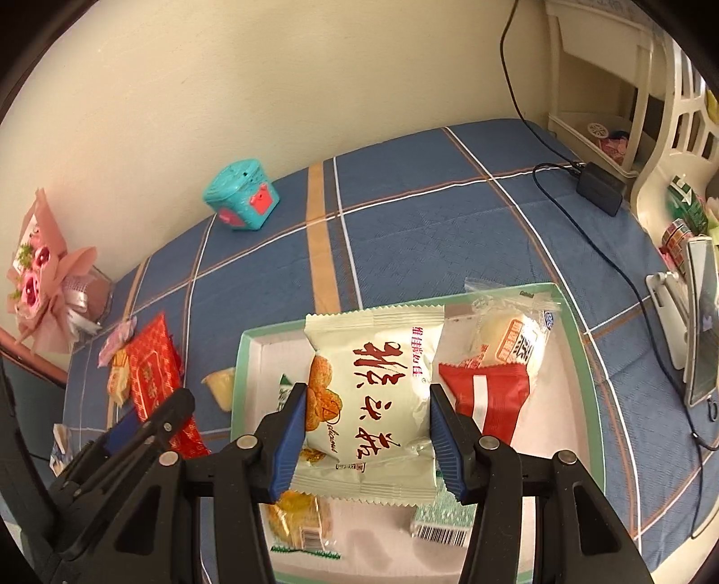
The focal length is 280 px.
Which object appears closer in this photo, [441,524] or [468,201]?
[441,524]

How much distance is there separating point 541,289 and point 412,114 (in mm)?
373

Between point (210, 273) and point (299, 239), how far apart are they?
0.147 metres

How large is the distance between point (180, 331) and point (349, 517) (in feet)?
1.016

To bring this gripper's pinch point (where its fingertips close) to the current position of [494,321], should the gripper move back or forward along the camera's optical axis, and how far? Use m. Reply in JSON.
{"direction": "forward", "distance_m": 0.042}

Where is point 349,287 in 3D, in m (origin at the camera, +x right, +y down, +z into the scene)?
(-0.015, -0.029, 0.272)

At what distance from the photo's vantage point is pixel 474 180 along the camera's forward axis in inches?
11.72

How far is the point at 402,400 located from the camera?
104 mm

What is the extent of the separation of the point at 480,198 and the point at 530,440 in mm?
259

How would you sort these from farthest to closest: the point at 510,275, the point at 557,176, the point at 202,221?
the point at 202,221 → the point at 557,176 → the point at 510,275

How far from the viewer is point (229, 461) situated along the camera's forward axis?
6.4 centimetres

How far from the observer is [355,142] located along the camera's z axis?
0.408 meters

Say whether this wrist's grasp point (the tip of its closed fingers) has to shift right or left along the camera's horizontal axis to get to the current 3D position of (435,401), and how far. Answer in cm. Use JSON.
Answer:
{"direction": "right", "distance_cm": 2.7}

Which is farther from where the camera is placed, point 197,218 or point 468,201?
point 197,218

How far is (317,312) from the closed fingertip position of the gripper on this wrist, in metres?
0.153

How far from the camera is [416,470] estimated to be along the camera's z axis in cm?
10.1

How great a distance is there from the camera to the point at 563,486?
5.0 cm

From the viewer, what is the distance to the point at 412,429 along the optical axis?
0.338ft

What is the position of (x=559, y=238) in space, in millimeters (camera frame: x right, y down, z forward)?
(210, -84, 235)

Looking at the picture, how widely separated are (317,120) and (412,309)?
1.357ft

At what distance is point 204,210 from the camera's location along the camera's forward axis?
0.455 m

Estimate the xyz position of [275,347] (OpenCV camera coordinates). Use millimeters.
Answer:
(-88, 31, 263)

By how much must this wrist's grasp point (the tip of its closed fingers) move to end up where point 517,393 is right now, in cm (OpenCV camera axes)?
(9.0, 1.0, 1.3)

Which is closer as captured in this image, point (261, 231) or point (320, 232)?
point (320, 232)

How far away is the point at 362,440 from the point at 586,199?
1.245 feet

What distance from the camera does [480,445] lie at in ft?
0.238

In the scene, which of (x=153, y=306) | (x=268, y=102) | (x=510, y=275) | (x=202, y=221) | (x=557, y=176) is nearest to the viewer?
(x=510, y=275)
